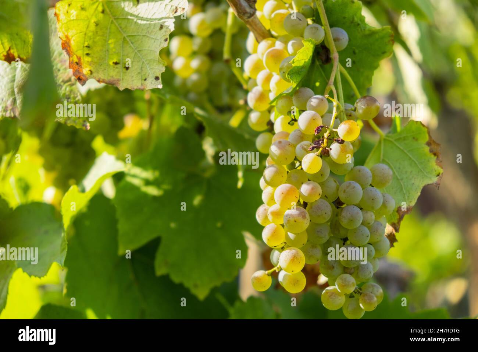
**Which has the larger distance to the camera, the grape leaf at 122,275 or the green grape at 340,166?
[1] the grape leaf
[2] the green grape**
1

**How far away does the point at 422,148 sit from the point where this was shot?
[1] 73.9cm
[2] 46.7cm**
2

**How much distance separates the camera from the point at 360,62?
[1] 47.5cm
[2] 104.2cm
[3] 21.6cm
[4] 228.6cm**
1

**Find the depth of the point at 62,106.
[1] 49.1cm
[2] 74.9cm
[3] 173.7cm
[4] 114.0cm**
1

